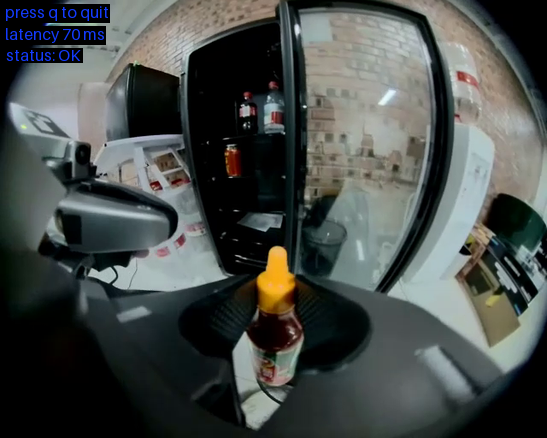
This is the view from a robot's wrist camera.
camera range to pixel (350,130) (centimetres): 53.2
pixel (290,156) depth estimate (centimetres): 25.3
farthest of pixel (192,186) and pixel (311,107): pixel (311,107)
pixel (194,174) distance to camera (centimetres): 40.1
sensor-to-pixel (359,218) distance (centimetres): 52.0
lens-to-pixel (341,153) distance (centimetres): 59.8
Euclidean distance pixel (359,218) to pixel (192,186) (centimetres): 69.9
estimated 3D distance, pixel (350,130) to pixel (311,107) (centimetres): 23.1
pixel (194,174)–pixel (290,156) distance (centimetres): 34.9
